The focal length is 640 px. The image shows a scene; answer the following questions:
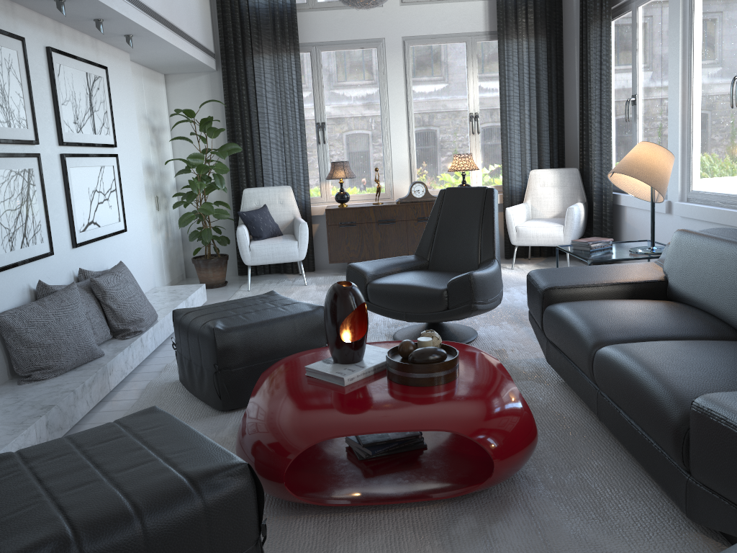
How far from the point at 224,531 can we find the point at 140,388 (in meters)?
1.87

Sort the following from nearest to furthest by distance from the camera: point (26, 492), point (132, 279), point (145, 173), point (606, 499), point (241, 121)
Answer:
point (26, 492) → point (606, 499) → point (132, 279) → point (145, 173) → point (241, 121)

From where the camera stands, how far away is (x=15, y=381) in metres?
2.83

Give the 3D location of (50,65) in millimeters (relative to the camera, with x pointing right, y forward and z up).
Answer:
(-1704, 3413, 990)

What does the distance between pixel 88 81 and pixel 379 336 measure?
2.34 meters

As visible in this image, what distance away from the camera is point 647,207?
4.63m

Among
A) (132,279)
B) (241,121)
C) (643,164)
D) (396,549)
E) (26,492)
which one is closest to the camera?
(26,492)

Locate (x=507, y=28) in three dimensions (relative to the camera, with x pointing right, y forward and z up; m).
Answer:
(1.23, 5.65, 1.97)

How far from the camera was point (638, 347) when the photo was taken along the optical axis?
2105 millimetres

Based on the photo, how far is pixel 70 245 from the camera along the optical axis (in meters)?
3.54

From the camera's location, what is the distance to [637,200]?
4789mm

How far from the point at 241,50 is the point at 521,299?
3.30m

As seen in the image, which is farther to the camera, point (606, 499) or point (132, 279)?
point (132, 279)

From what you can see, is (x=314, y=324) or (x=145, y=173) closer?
(x=314, y=324)

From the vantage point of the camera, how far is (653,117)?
4.65m

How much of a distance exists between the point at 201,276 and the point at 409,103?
243 cm

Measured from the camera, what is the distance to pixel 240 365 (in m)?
2.70

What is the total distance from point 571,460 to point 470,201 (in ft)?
6.38

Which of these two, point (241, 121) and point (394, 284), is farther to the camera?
point (241, 121)

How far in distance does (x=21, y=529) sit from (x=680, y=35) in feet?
14.2

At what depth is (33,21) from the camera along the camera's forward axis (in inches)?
129

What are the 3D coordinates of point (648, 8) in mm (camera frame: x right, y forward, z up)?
(2023, 4615, 1755)

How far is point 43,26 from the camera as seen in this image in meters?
3.39
